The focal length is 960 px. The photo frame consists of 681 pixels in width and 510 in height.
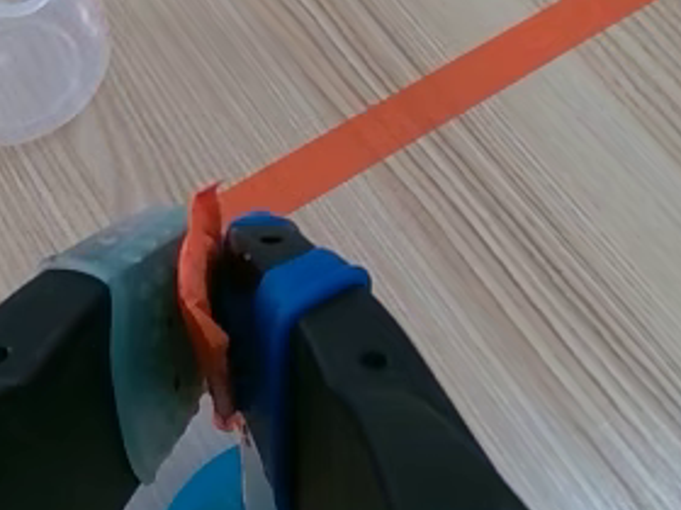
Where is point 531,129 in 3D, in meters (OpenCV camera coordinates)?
(0.067, -0.044, 0.336)

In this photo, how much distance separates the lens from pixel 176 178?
332mm

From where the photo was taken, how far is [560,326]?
308 mm

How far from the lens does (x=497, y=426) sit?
0.296 m

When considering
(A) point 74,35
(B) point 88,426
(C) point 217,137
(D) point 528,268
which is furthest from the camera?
(C) point 217,137

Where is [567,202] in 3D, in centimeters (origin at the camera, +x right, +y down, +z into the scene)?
(7.6, -1.8, 32.4)

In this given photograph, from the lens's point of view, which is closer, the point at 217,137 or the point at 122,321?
the point at 122,321

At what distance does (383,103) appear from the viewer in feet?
1.121

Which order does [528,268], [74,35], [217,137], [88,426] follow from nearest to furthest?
[88,426]
[74,35]
[528,268]
[217,137]

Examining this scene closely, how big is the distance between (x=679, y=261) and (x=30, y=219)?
21.9cm

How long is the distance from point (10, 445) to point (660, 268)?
0.267 meters

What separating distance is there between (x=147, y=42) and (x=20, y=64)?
3.03 inches

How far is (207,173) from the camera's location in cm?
33.2

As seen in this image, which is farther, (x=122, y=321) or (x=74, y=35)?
(x=74, y=35)

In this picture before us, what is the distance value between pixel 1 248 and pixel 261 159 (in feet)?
0.311

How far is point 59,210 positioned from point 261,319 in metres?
0.243

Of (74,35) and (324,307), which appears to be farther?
(74,35)

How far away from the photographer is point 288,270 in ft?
0.343

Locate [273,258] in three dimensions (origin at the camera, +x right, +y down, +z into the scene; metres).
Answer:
(-0.008, 0.000, 0.107)

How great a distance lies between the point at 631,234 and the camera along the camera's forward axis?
1.047ft

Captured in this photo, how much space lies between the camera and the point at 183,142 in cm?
33.8

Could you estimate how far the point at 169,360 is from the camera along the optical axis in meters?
0.117

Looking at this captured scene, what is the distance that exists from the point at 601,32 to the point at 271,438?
11.23 inches
